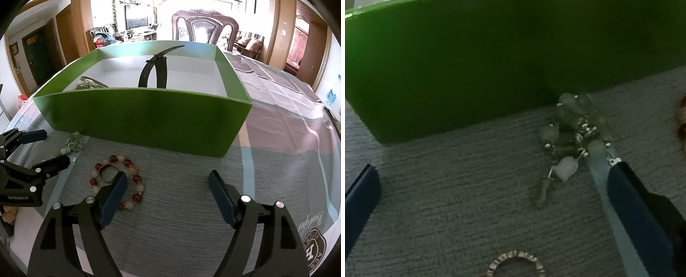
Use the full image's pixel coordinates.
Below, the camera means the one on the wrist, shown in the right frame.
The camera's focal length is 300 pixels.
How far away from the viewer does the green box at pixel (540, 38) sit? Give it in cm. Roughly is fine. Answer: Around 9 centimetres.
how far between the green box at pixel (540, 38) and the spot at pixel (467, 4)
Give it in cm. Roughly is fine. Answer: Looks like 3 centimetres.
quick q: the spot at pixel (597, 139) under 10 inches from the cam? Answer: Yes
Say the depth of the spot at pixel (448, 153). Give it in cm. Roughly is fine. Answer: The spot at pixel (448, 153) sits about 12 centimetres away.
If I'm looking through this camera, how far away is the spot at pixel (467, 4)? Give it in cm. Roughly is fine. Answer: Close to 7 centimetres.
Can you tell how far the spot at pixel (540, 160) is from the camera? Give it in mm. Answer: The spot at pixel (540, 160) sits about 126 millimetres away.
